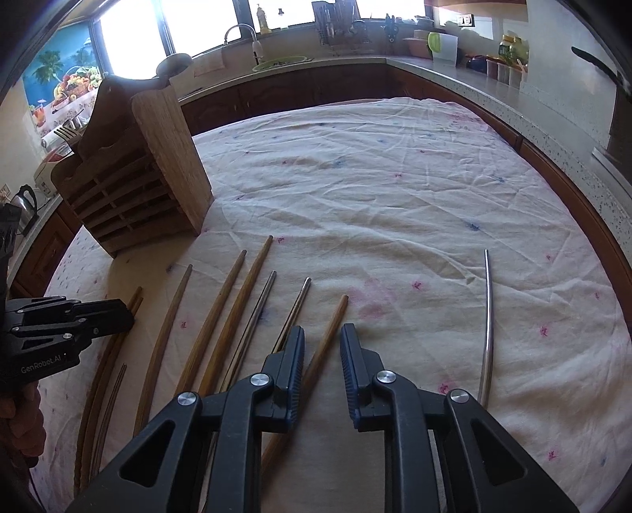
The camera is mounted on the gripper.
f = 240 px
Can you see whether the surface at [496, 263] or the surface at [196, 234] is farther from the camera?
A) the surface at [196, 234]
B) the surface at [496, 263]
A) the surface at [196, 234]
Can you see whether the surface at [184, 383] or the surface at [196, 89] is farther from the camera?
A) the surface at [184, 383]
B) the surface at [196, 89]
B) the surface at [196, 89]
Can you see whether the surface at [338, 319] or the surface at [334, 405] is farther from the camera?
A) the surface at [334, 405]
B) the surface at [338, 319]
B) the surface at [338, 319]
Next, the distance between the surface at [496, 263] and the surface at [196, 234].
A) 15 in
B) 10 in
B) 10 in
